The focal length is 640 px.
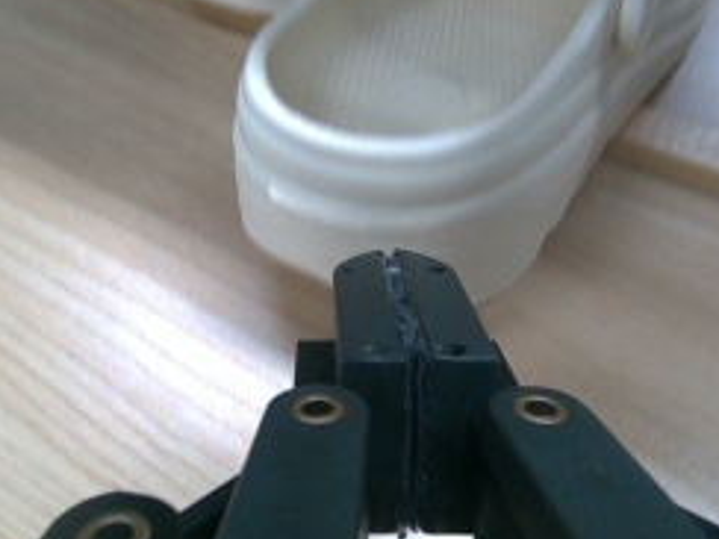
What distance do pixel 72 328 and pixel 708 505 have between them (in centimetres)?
17.7

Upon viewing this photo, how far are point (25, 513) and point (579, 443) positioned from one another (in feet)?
0.48

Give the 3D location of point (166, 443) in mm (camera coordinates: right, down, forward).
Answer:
(-51, 46, 167)

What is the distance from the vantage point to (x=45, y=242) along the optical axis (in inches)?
8.20

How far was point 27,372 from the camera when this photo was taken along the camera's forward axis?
0.18 m

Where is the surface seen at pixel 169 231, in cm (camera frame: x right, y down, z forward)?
(-6.3, -1.3, 21.0)

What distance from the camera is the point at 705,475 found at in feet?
0.52

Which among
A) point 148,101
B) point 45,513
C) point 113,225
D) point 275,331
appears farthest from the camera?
point 148,101

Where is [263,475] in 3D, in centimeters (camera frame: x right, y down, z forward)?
(-0.9, 2.0, 6.1)

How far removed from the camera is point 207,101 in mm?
247

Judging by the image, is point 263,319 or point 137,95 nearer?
point 263,319

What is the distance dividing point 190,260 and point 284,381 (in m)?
0.05

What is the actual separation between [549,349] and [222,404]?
0.09 meters

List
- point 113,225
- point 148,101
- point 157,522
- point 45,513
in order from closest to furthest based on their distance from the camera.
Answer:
point 157,522 → point 45,513 → point 113,225 → point 148,101

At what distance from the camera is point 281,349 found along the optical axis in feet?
0.60

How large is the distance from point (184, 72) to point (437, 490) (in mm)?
225

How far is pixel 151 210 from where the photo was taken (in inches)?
8.48

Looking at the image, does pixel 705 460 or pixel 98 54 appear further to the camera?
pixel 98 54

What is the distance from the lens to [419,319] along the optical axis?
0.09m

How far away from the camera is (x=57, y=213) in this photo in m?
0.22

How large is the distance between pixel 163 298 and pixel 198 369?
0.092 ft

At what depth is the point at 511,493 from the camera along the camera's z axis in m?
0.07
